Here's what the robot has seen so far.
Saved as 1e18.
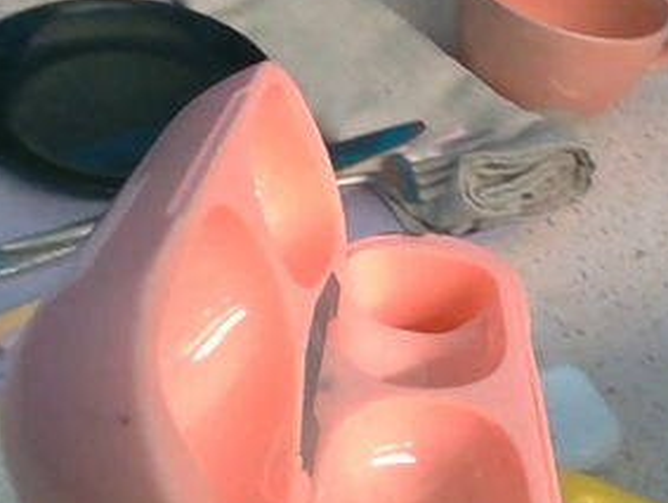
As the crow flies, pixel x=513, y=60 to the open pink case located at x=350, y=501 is 0.41 m.
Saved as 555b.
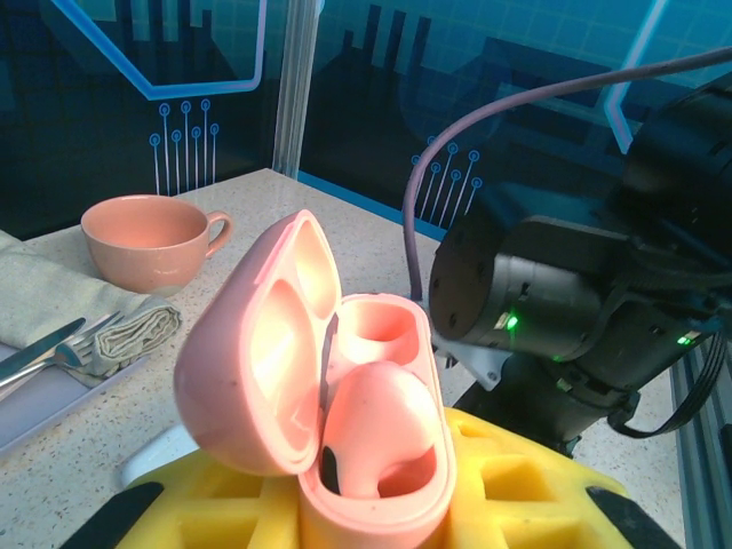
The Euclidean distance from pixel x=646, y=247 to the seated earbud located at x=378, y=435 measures 0.16 m.
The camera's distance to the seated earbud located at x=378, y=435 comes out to 0.05 m.
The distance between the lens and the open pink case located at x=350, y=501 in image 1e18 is 0.07 m.
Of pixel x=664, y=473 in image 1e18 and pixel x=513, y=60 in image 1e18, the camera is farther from pixel x=513, y=60 in image 1e18.
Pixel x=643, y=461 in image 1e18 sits 0.36 m from the camera.
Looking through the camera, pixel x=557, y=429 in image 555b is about 0.24 m away.
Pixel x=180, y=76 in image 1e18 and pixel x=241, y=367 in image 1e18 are 0.41 m apart.
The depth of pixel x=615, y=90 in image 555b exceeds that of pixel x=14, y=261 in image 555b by 0.17 m.
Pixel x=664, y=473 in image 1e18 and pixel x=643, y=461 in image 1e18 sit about 0.01 m from each other.
